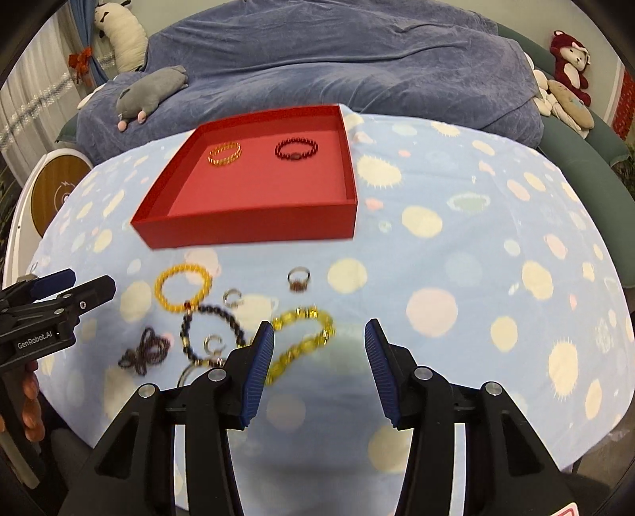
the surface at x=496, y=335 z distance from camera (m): 0.174
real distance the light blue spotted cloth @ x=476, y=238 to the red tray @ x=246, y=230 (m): 0.244
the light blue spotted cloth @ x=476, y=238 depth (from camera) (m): 0.233
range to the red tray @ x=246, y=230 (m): 0.225
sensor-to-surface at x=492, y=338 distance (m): 0.173
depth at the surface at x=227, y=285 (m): 0.220
